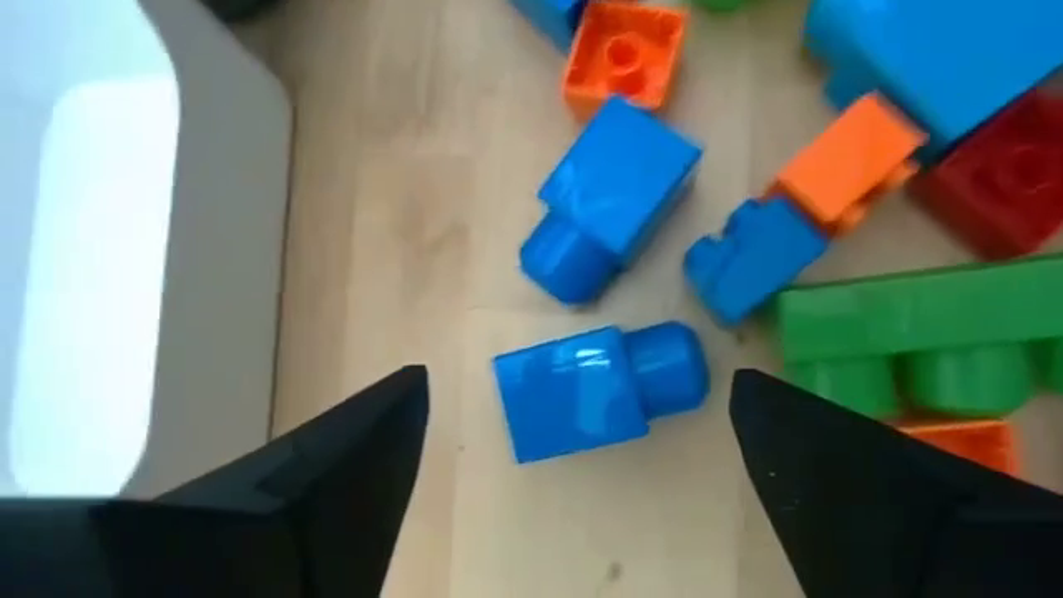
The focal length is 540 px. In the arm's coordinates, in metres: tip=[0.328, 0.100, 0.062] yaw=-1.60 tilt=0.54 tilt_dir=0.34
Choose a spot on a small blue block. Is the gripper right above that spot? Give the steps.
Small blue block: pixel (598, 391)
Going straight down, the gripper lands at: (604, 394)
Error right in the image ≈ -0.002 m
Error up in the image ≈ 0.001 m
Image right, in the arm's axes = (cos(yaw), sin(yaw)) = (cos(-1.60), sin(-1.60)) = (-0.029, -1.000)
Image up, in the arm's axes = (-sin(yaw), cos(yaw)) = (1.000, -0.029)
Move = error right * image right + error up * image up = -0.002 * (-0.029, -1.000) + 0.001 * (1.000, -0.029) = (0.001, 0.002) m
Target = tip + move = (0.328, 0.100) + (0.001, 0.002) = (0.329, 0.102) m
Length of the move = sqrt(0.001^2 + 0.002^2) = 0.002 m
Lined up (within 0.02 m)? 0.002 < 0.02, so yes
